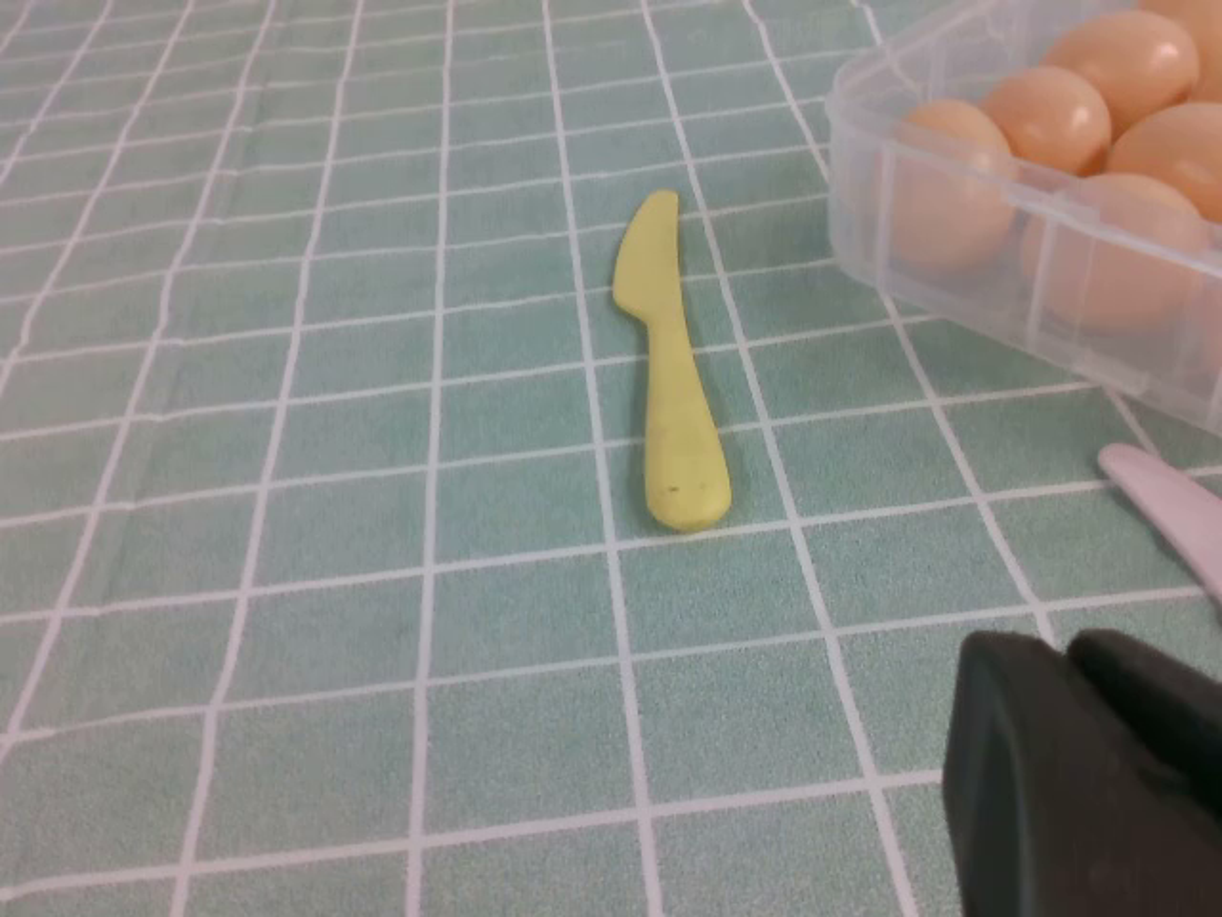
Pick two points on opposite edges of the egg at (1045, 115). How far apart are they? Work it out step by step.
Real span ~ 3.9 cm
Opposite edges: (985, 99), (1110, 133)
Apparent span = sqrt((1110 - 985)**2 + (133 - 99)**2) = 130 px
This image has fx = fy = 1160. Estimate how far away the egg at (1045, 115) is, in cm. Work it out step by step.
Depth = focal length * real span / apparent span = 1160 * 3.9 / 130 = 34.8 cm
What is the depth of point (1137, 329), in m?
0.286
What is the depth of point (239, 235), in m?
0.438
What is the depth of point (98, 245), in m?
0.445
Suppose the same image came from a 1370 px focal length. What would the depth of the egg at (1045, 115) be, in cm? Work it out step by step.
Depth = focal length * real span / apparent span = 1370 * 3.9 / 130 = 41.1 cm
